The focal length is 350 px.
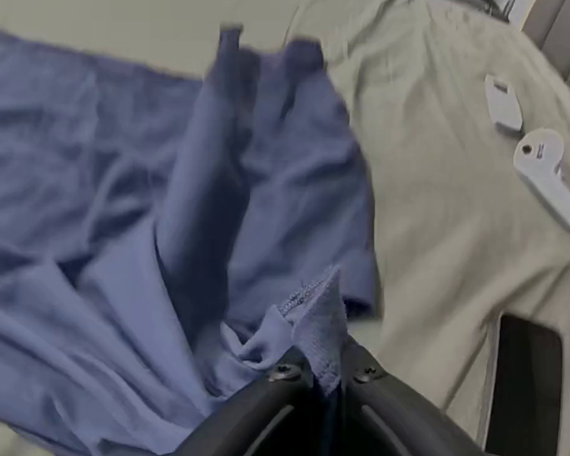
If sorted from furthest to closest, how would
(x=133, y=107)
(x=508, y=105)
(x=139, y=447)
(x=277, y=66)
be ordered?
1. (x=508, y=105)
2. (x=277, y=66)
3. (x=133, y=107)
4. (x=139, y=447)

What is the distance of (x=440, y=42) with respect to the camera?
1.783 feet

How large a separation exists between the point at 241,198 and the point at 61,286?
0.15m

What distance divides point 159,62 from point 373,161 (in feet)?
0.92

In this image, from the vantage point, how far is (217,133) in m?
0.29

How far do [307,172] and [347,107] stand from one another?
0.401ft

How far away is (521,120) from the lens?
0.40 meters

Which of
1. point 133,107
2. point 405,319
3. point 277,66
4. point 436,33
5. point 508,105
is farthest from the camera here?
point 436,33

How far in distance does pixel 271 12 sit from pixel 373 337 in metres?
0.51

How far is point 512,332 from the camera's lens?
0.766 ft

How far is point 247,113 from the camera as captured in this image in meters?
0.33

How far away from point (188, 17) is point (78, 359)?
482 millimetres

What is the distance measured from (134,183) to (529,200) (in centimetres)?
40.4

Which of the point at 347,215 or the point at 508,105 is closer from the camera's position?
the point at 347,215

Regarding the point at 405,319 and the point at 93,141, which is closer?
the point at 405,319

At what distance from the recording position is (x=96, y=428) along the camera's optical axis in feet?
0.54

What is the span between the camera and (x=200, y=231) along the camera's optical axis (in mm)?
249

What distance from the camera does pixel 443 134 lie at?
14.66 inches

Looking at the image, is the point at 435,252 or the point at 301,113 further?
the point at 301,113

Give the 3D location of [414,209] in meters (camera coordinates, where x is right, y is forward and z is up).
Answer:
(0.117, 0.303, 0.016)

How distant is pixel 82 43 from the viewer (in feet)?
1.27

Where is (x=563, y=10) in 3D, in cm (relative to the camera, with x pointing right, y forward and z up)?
(65.1, 54.2, 51.5)

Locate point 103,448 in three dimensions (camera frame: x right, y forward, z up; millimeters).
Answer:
(-106, 160, -125)
